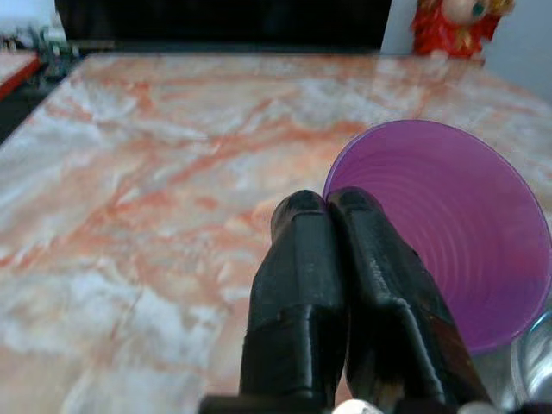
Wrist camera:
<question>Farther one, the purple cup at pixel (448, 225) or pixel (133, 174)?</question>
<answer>Pixel (133, 174)</answer>
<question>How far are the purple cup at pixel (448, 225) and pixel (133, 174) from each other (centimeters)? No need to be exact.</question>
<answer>35 cm</answer>
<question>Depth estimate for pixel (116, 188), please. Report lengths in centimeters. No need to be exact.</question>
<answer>37 cm</answer>
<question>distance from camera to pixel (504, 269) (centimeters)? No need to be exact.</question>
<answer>12 cm</answer>
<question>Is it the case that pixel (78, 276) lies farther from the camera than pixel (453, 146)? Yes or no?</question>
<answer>Yes</answer>
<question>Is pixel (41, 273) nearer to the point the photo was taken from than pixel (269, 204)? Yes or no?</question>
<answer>Yes</answer>
